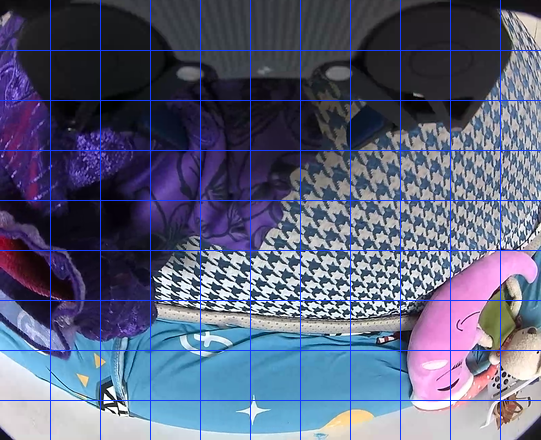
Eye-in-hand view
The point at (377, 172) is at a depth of 21.1 cm.
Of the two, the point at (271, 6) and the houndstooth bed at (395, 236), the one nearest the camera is the point at (271, 6).
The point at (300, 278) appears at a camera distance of 28.3 cm.
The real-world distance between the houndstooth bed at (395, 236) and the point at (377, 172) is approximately 9.2 cm.
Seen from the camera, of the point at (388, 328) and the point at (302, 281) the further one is the point at (388, 328).
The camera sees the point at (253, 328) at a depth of 33.9 cm.
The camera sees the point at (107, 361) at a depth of 25.0 cm.
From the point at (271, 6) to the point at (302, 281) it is 28.4 cm.
